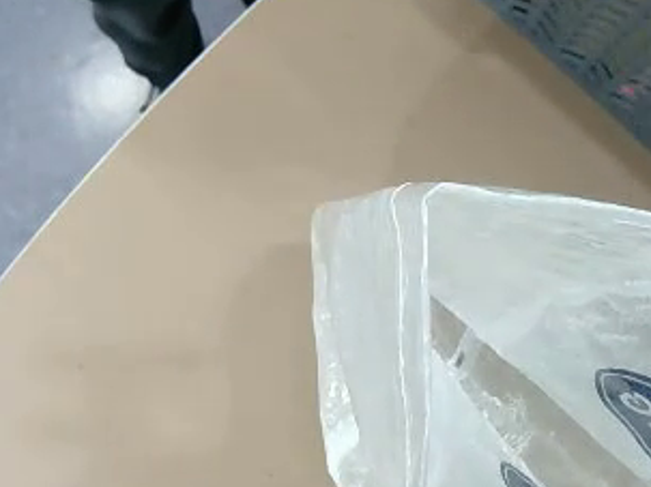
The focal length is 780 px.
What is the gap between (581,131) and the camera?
399 mm

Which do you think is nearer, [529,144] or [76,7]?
[529,144]

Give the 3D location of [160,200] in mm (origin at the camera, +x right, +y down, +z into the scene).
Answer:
(-84, -23, 390)

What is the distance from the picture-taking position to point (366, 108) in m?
0.397

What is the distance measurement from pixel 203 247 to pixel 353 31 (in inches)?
5.36

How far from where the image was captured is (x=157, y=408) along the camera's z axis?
0.380 meters

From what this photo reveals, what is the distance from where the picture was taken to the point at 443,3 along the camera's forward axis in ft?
1.326

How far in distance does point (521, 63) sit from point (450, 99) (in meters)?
0.045

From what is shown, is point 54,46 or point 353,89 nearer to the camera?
point 353,89

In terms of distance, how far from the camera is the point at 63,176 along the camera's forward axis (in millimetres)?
1303

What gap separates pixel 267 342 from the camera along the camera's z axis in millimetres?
384

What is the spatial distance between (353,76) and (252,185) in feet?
0.251

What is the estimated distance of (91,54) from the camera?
132.9 centimetres

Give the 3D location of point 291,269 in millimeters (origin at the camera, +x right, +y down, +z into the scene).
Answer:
(-17, 13, 388)

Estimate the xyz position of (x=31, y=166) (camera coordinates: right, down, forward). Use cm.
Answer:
(-51.7, -14.6, 130.6)

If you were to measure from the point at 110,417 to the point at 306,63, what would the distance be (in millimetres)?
205

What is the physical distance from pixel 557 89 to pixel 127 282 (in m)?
0.245

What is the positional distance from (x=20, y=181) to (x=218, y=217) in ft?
3.408

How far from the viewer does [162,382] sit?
1.251 feet

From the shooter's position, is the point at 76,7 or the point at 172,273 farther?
the point at 76,7

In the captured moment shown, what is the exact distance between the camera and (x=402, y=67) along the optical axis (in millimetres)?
400
